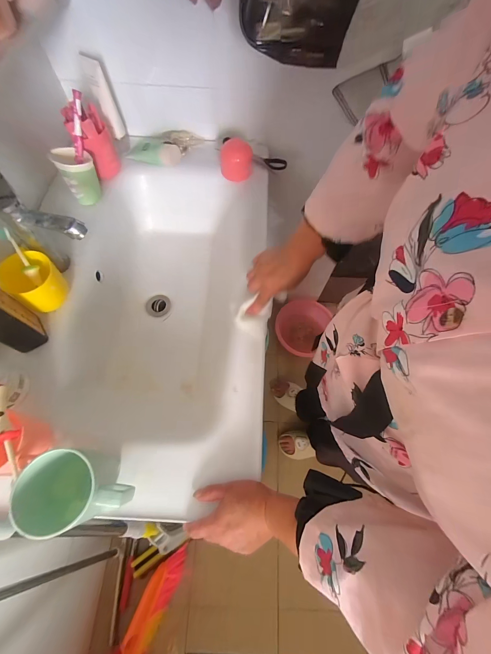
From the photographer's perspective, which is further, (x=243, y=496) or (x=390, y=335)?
(x=243, y=496)

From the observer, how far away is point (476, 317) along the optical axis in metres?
0.140

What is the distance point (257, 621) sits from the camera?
93.2cm

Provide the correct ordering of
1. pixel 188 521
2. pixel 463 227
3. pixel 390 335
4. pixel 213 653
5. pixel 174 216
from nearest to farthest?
pixel 463 227 < pixel 390 335 < pixel 188 521 < pixel 174 216 < pixel 213 653

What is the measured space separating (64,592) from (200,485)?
2.453ft

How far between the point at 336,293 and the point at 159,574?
1.273 m

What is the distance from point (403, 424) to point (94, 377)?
0.517 meters

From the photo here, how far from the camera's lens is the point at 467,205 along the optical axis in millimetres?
161

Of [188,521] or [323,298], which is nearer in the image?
[188,521]

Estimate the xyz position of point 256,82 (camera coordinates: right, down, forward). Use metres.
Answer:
(0.024, -0.543, 0.593)

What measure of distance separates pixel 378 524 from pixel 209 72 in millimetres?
824

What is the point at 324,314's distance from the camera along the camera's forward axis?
4.320ft

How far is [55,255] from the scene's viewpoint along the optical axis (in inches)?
19.26

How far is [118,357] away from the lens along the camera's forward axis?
0.564 meters

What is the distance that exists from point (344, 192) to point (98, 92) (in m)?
0.593

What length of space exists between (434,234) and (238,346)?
13.71 inches

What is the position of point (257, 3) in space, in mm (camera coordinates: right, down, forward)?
(21, -562, 464)

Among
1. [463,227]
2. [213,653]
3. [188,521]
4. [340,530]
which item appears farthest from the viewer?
[213,653]

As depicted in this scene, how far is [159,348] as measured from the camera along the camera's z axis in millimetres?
626

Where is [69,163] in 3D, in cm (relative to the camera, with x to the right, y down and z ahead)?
(-35.6, -33.3, 54.3)

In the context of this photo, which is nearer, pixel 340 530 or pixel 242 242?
pixel 340 530

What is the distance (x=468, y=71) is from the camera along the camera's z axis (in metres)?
0.204

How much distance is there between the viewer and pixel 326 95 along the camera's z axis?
2.051 feet
